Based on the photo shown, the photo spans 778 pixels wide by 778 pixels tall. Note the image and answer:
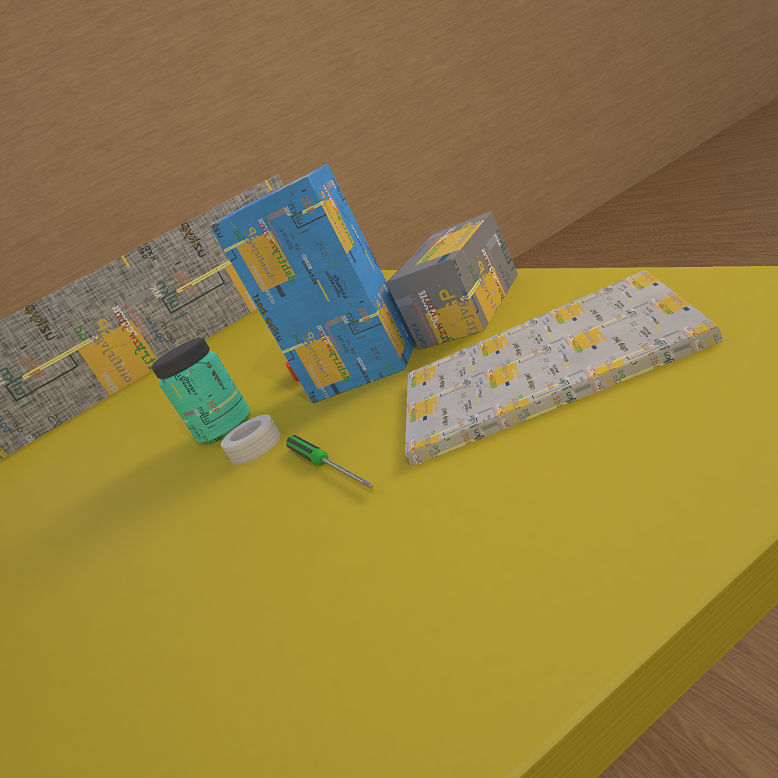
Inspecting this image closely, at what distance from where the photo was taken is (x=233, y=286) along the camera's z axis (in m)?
1.250

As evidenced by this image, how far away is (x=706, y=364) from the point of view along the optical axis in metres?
0.391

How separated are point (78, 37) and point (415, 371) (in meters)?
2.914

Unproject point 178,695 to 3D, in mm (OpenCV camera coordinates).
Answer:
(-108, 157, 348)

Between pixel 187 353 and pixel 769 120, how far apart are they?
4.076m

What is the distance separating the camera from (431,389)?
1.701 feet

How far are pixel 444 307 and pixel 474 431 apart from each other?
0.659 feet

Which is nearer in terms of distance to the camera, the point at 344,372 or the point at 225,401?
the point at 344,372

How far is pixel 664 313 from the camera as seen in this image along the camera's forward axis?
448mm

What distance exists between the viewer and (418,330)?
63.3cm

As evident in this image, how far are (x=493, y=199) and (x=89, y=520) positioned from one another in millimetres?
3224

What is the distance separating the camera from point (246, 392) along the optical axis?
79.6cm

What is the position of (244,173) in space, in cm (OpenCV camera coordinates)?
(-65.8, -98.4, 309.4)

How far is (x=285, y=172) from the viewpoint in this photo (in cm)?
315.6

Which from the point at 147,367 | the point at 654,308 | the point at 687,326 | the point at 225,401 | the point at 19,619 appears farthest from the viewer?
the point at 147,367

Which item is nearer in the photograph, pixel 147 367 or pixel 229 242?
pixel 229 242

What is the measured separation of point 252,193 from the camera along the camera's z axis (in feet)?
4.063
